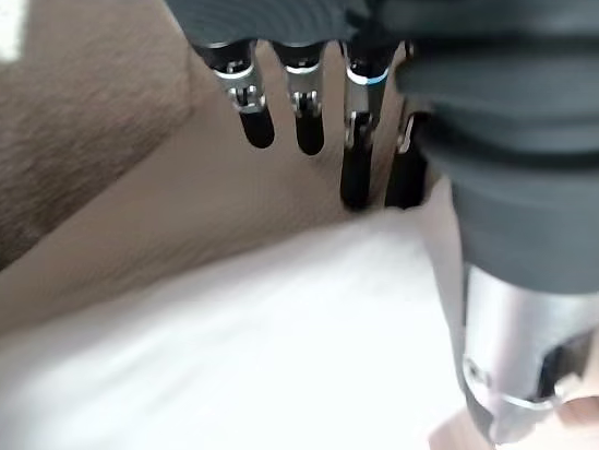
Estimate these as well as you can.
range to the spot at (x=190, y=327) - 13.3 centimetres
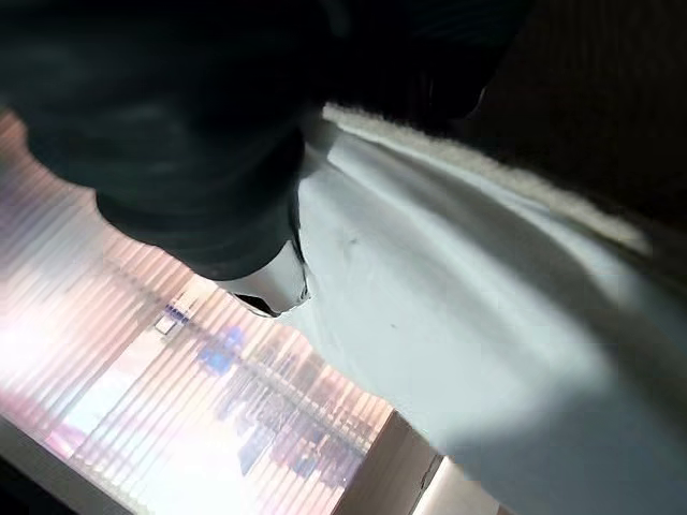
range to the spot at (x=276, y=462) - 120.4 centimetres
